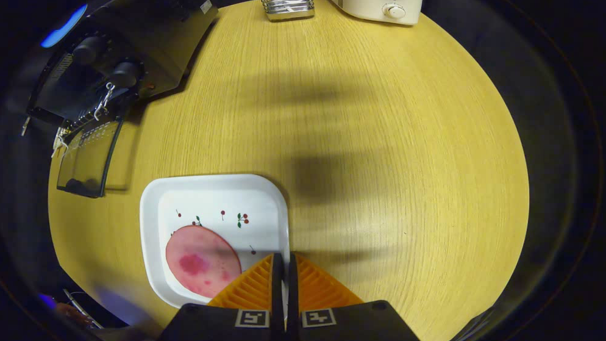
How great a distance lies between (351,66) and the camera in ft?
0.63

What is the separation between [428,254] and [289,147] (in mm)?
179

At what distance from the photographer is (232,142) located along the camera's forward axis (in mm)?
186

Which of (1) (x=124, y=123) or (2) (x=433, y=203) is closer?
(2) (x=433, y=203)

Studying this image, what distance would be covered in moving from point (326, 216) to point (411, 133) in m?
0.12

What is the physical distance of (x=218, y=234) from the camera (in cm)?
16.2

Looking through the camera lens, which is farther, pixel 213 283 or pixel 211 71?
pixel 211 71

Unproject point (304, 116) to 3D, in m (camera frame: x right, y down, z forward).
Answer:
(0.002, -0.059, 0.185)

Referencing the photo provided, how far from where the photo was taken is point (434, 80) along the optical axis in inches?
7.21

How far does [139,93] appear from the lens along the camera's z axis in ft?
0.55

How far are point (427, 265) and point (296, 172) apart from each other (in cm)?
16.9

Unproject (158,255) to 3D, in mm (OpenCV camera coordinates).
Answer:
(-157, 107, 159)

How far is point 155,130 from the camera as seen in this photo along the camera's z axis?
0.634 ft

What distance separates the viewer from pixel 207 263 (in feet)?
0.51

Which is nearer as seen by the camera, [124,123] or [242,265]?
[242,265]

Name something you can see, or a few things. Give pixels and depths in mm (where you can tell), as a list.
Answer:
- black toaster oven (135,47)
- white square plate (256,193): 167 mm
- food (202,262): 155 mm
- round wooden table (366,150): 174 mm

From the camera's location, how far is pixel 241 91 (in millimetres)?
194

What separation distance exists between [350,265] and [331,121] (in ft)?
0.49
